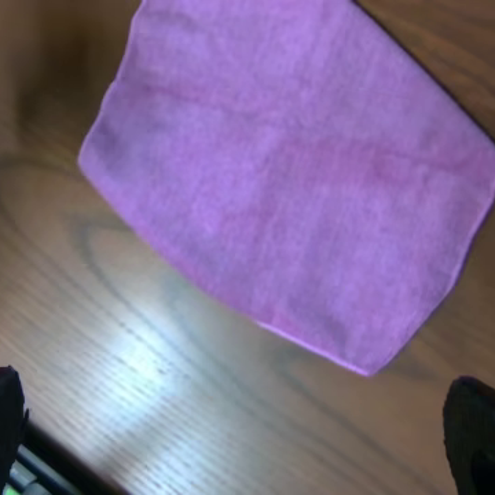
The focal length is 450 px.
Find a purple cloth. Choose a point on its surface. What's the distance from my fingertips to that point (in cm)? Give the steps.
Where the fingertips would meet: at (230, 409), depth: about 9.5 cm
Purple cloth: at (285, 157), depth: about 33.0 cm
Forward = object depth - fingertip depth = 33.0 - 9.5 = 23.5 cm
Right of the fingertips: about 4.0 cm
Down from the fingertips: about -10.0 cm
Distance = sqrt(forward^2 + right^2 + down^2) = sqrt(23.5^2 + 4.0^2 + (-10.0)^2) = 25.9 cm
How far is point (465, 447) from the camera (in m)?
0.085
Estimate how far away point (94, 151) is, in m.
0.366
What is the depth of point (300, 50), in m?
0.332
